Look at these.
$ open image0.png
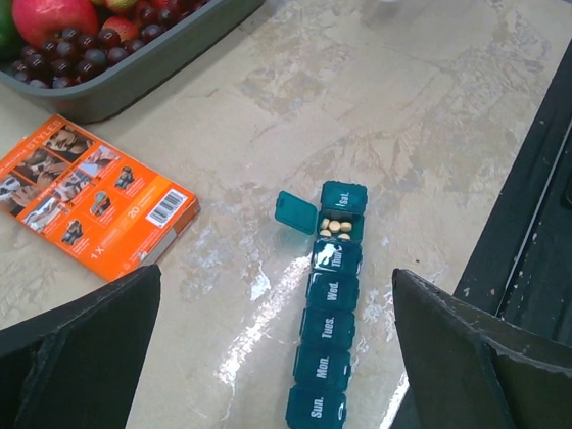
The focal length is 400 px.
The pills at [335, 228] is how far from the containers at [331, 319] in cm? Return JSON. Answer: {"estimate_cm": 8.6}
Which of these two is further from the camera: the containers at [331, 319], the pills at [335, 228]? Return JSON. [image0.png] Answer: {"estimate": "pills"}
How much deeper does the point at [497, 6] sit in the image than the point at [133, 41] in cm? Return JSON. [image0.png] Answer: {"estimate_cm": 11.4}
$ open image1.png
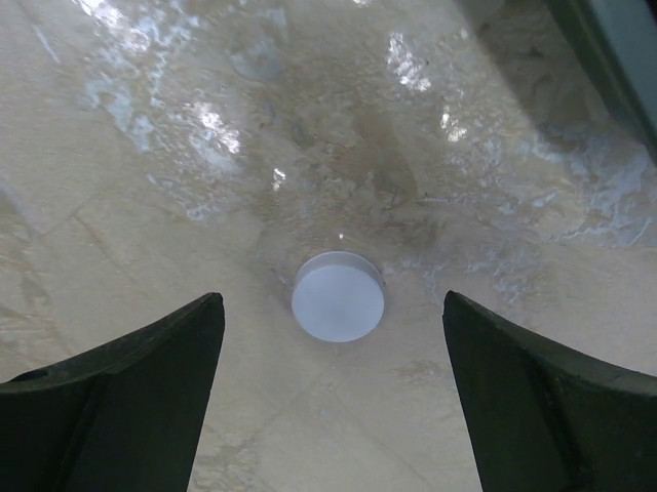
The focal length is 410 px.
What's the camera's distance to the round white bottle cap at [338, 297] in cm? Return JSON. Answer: {"estimate_cm": 17.0}
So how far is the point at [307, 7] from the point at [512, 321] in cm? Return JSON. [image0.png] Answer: {"estimate_cm": 43.2}
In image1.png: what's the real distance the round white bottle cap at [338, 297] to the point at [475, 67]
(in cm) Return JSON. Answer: {"estimate_cm": 10.0}
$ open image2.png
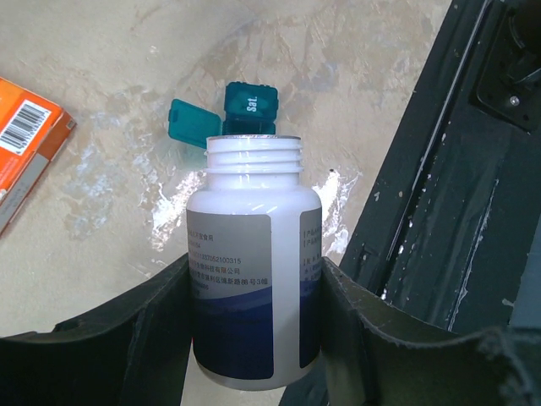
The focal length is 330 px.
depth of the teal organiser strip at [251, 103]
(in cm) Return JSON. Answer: {"estimate_cm": 24.7}
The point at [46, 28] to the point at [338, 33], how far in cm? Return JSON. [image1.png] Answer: {"estimate_cm": 9.7}
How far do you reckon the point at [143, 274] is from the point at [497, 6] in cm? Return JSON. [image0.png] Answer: {"estimate_cm": 58.7}
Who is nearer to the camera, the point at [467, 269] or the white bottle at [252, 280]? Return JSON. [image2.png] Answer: {"estimate": "white bottle at [252, 280]"}
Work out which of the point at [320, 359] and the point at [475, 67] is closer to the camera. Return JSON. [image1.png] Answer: {"estimate": "point at [475, 67]"}
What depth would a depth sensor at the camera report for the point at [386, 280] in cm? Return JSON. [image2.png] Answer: {"estimate_cm": 26.5}
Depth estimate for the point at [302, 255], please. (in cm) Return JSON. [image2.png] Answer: {"estimate_cm": 10.9}
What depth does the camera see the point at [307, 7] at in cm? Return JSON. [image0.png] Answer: {"estimate_cm": 50.9}
